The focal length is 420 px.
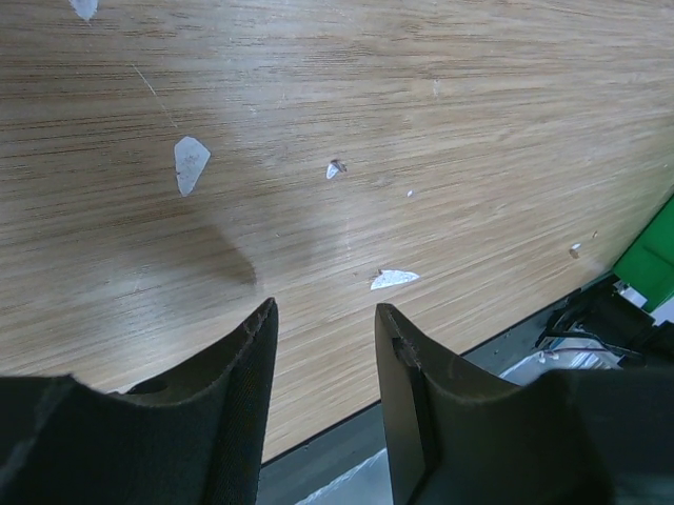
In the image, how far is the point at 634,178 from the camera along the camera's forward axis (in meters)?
0.33

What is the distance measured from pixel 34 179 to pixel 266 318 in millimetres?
67

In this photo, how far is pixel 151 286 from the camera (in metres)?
0.12

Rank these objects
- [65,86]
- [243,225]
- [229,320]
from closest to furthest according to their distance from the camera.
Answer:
[65,86], [243,225], [229,320]

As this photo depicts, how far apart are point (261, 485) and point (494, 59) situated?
0.932 feet

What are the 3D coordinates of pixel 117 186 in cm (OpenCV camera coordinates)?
(-5.3, -1.6, 9.9)

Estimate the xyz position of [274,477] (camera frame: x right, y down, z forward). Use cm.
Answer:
(-4.4, 15.5, 28.5)

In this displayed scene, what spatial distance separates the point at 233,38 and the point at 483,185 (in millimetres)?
142

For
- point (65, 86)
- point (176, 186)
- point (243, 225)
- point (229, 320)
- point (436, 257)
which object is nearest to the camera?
point (65, 86)

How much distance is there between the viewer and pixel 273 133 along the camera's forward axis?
4.49 inches

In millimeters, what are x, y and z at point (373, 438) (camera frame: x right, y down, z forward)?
(31, 160, 360)

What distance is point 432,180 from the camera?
0.561 feet

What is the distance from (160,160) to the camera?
0.10 meters

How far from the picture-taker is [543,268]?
1.117 ft

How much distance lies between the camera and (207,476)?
0.213ft

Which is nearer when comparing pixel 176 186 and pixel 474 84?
pixel 176 186

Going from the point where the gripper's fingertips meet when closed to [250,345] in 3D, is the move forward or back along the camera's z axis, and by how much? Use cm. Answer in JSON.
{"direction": "back", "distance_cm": 5.1}

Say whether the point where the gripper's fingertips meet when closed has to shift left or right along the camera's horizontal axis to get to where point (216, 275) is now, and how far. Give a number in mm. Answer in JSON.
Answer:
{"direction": "left", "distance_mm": 37}

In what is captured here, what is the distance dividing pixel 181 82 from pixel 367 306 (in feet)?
0.47

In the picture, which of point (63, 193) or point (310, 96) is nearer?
point (63, 193)

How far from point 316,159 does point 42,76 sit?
0.234ft

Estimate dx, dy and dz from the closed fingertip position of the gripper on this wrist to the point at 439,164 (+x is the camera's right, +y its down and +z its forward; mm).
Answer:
(44, -55, 18)

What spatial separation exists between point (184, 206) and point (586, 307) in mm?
514

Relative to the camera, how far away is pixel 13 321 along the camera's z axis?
106 millimetres

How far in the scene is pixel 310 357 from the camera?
208 millimetres

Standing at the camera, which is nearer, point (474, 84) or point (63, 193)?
point (63, 193)

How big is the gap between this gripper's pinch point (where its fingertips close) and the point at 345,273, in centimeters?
3.2
